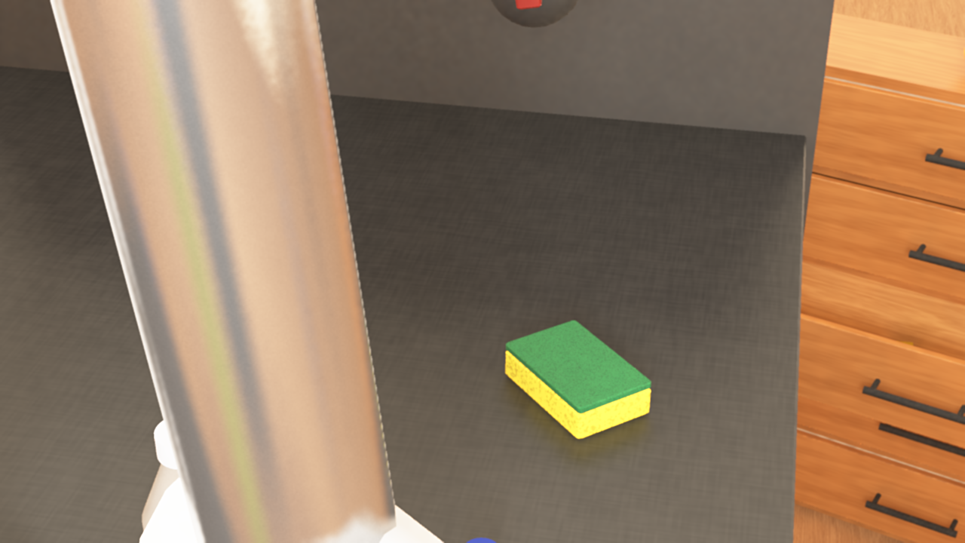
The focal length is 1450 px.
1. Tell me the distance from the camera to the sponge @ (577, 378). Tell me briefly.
The camera is 103.7 centimetres from the sponge @ (577, 378).
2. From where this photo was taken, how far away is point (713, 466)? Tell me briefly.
I'd estimate 99.6 centimetres.
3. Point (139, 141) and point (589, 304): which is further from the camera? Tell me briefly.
point (589, 304)
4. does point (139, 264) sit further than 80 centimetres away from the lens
no
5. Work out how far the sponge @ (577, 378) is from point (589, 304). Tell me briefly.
Roughly 15.1 centimetres in a straight line.
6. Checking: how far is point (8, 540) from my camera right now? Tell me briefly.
It's 92.9 centimetres away.
